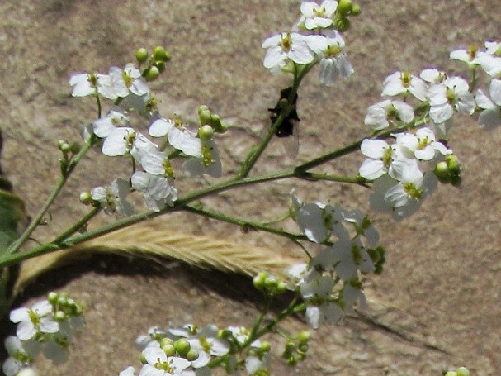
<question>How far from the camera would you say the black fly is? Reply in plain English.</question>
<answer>About 6.6 in from the camera.</answer>
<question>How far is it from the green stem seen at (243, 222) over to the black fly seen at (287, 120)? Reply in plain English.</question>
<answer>approx 0.7 in</answer>
